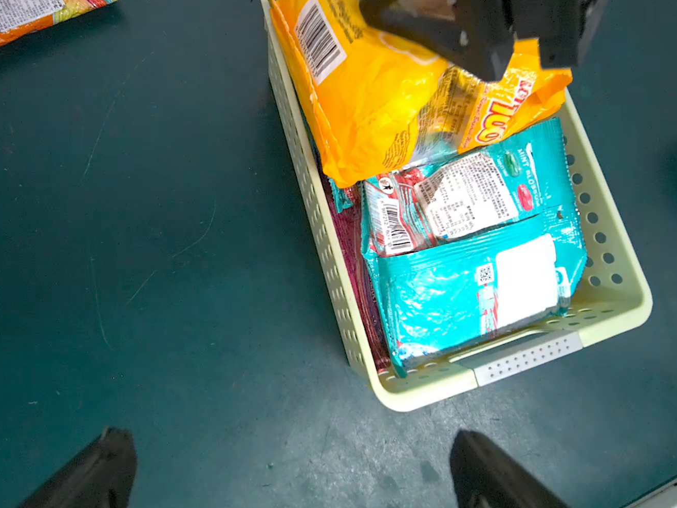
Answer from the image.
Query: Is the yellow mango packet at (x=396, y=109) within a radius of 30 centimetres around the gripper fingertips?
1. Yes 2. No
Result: 1
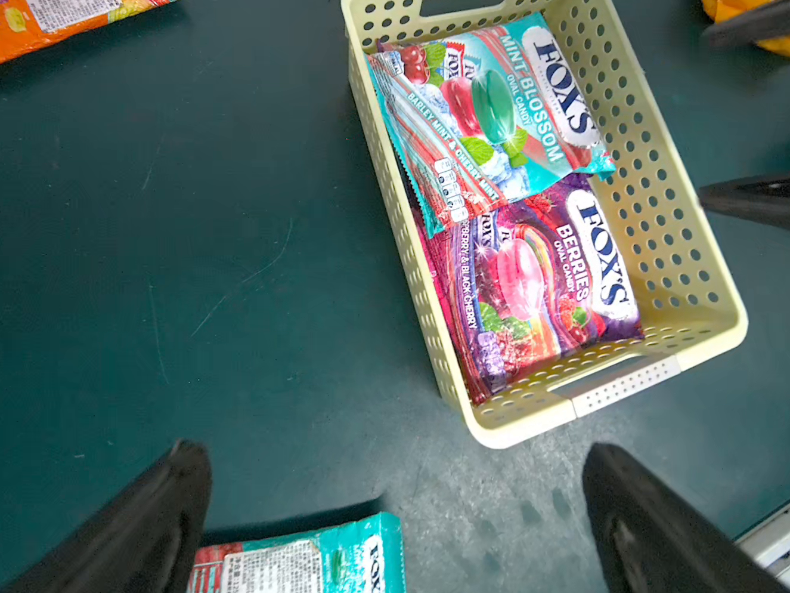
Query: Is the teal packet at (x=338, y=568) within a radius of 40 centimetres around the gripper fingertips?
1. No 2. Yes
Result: 2
